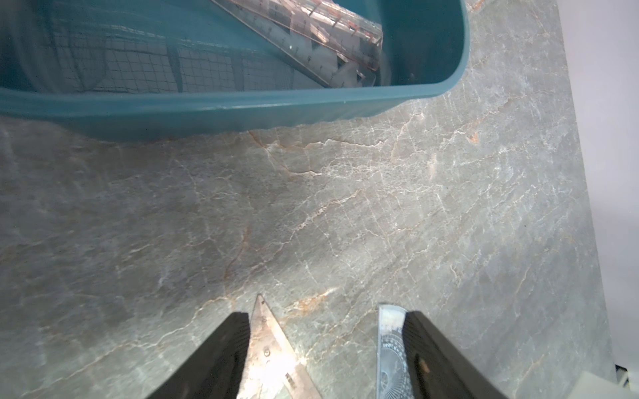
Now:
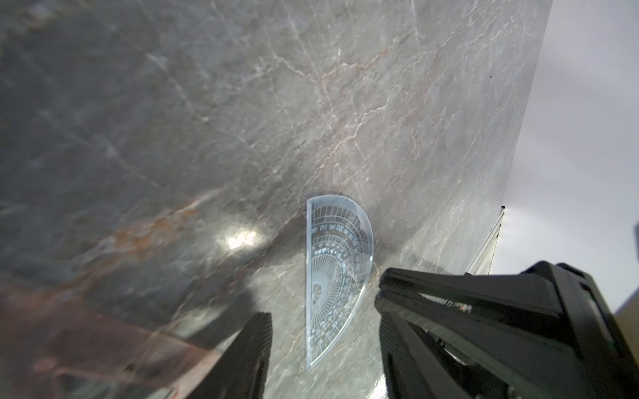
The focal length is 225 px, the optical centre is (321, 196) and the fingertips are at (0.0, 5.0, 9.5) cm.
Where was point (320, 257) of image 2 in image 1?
[386, 350]
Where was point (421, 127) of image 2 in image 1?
[459, 263]
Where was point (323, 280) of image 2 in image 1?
[388, 370]
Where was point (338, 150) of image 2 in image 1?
[396, 274]
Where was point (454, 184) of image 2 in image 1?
[510, 317]
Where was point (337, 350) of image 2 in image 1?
out of view
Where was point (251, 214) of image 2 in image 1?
[348, 304]
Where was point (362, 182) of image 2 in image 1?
[414, 297]
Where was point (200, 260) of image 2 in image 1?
[323, 324]
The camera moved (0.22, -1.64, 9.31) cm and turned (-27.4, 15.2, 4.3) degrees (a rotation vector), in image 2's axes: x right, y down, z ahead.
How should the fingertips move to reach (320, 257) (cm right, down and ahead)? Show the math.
Same point in image 1: (386, 350)
Lens distortion: small, but non-square pixels can throw off triangulation
Depth ≈ 12.0 cm
Right of the camera ≈ -0.1 cm
Down from the camera ≈ 3.1 cm
Offset = (right, down, depth) − fingertips = (-0.1, 3.1, 12.0) − (0.0, 5.0, 9.5) = (-0.1, -1.9, 2.5) cm
Is that point where the fingertips would close? no
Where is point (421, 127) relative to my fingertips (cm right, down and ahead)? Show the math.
Same point in image 1: (459, 263)
Lens distortion: small
Corrected for the turn = (459, 263) rotated by (27.4, -15.2, -4.3) degrees = (385, 144)
Shift in x = 385 − 421 = -36 px
Pixels from centre = 385 − 321 = 64 px
Depth = (focal length × move right − pixels from centre × move ahead) ÷ shift = (225 × 0.22 − 64 × 9.31) ÷ (-36) = (49.5 − 595.84) ÷ (-36) = -546.34 ÷ (-36) = 15.2 cm
Right of the camera ≈ 6.8 cm
Down from the camera ≈ -4.4 cm
Offset = (right, down, depth) − fingertips = (6.8, -4.4, 15.2) − (0.0, 5.0, 9.5) = (6.8, -9.4, 5.7) cm
Is that point where the fingertips would close? no
